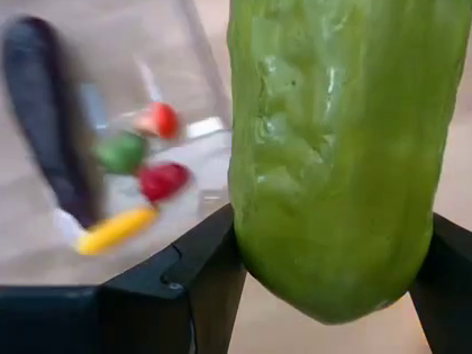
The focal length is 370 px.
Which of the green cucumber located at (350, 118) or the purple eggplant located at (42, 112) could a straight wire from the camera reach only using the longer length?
the purple eggplant

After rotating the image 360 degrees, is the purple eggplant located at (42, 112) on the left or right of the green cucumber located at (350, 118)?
left

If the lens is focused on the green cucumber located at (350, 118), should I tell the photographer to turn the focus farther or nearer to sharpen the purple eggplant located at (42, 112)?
farther

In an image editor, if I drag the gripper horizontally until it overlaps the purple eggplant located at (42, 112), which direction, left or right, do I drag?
left

